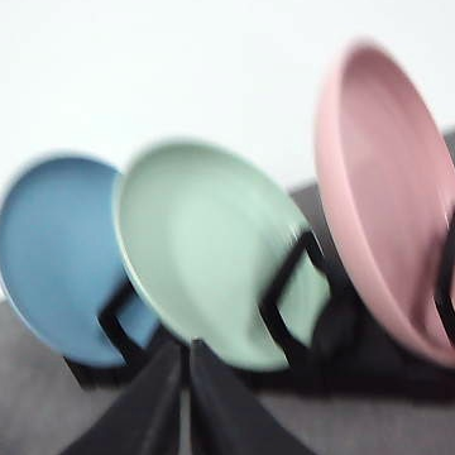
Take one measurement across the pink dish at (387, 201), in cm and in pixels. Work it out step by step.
Physical size ≈ 19.1 cm
Edges: (344, 55), (448, 367)
Apparent size = √((448 - 344)² + (367 - 55)²) = 329 px
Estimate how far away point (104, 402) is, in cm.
50.9
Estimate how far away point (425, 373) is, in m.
0.348
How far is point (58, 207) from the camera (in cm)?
54.1
